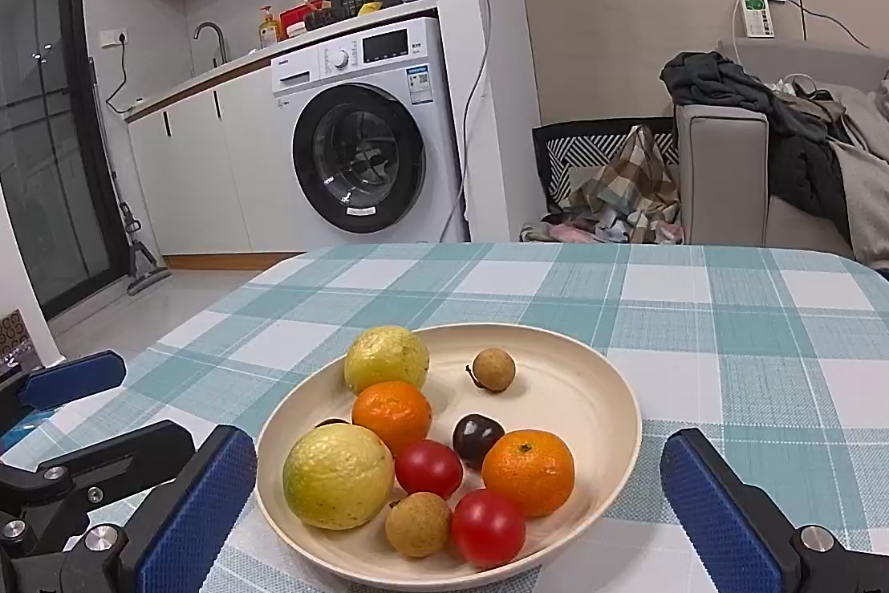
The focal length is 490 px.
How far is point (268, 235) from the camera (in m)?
1.944
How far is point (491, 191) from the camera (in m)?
1.500
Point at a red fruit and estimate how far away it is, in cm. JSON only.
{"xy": [424, 465], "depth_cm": 21.6}
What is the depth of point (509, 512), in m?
0.177
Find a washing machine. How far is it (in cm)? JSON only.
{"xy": [362, 103], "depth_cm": 143.8}
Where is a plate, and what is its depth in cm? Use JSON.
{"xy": [566, 388], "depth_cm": 28.6}
